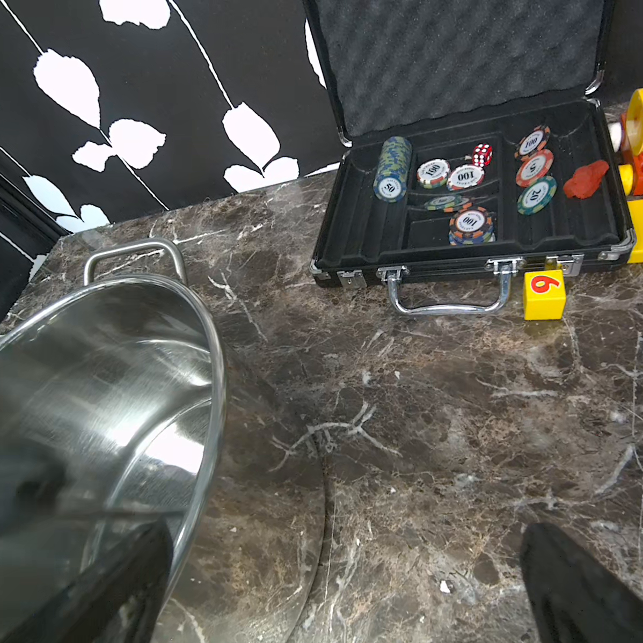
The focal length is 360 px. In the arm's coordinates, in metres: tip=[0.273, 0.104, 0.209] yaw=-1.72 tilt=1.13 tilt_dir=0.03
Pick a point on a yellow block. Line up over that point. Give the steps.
Yellow block: at (545, 283)
Going straight down, the gripper lands at: (442, 585)
Gap right in the picture ≈ 0.114 m
Gap up in the picture ≈ 0.187 m
Picture right, in the arm's axes = (cos(yaw), sin(yaw)) = (cos(-1.72), sin(-1.72)) = (-0.149, -0.989)
Picture up, in the arm's axes = (-sin(yaw), cos(yaw)) = (0.989, -0.149)
Move = gap right × picture right + gap up × picture up = 0.114 × (-0.149, -0.989) + 0.187 × (0.989, -0.149) = (0.168, -0.141) m
Target = tip + move = (0.273, 0.104) + (0.168, -0.141) = (0.441, -0.037) m
Length of the move = √(0.168² + (-0.141)²) = 0.219 m
Lined up already (within 0.02 m)? 0.219 ≥ 0.02, so no
